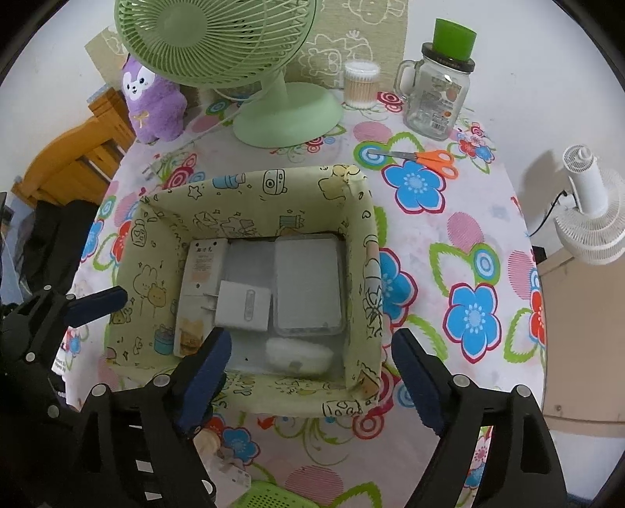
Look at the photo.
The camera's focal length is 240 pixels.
From the camera's viewpoint, the farther of the surface at (x=204, y=235) and the surface at (x=218, y=321) is the surface at (x=204, y=235).
From the camera's viewpoint, the farther of the surface at (x=314, y=184) and the surface at (x=401, y=175) is the surface at (x=401, y=175).
From the camera's viewpoint, the farther of the surface at (x=479, y=220) and the surface at (x=348, y=467) is the surface at (x=479, y=220).
distance from the surface at (x=204, y=235) to the surface at (x=284, y=218) is roughly eighty-seven millimetres
From the viewpoint of this photo, the surface at (x=284, y=218) is two hundred one millimetres away.
In the real scene, the surface at (x=218, y=321) and the surface at (x=348, y=467) are separated by one hundred eighty-six millimetres, point to point.
